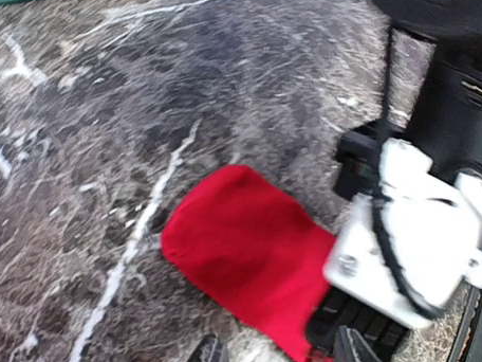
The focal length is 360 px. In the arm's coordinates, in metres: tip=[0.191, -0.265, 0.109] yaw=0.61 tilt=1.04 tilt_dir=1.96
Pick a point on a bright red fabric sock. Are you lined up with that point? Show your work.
Bright red fabric sock: at (238, 237)
Spot straight below the gripper: (213, 354)
Error right in the picture ≈ 0.010 m
Error up in the picture ≈ 0.066 m
Picture right, in the arm's axes = (cos(yaw), sin(yaw)) = (cos(0.61), sin(0.61)) = (0.820, 0.573)
Picture up, in the arm's axes = (-sin(yaw), cos(yaw)) = (-0.573, 0.820)
Move = error right × picture right + error up × picture up = 0.010 × (0.820, 0.573) + 0.066 × (-0.573, 0.820) = (-0.030, 0.060) m
Target = tip + move = (0.191, -0.265) + (-0.030, 0.060) = (0.161, -0.205) m
Distance to move = √((-0.030)² + 0.060²) = 0.067 m
Lined up (within 0.02 m)? 0.067 ≥ 0.02, so no
